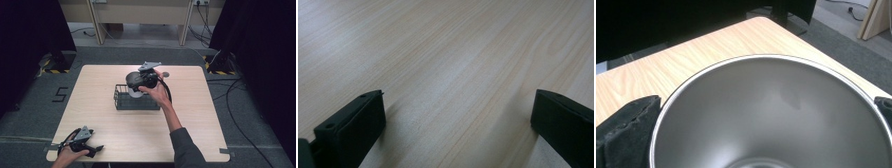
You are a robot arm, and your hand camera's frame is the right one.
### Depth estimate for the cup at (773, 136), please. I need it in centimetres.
10.8

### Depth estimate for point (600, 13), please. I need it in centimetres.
74.5

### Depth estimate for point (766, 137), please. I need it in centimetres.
10.9

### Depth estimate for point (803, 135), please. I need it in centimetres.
10.0

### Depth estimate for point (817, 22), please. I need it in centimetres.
180.3

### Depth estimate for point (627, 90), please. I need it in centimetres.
39.1

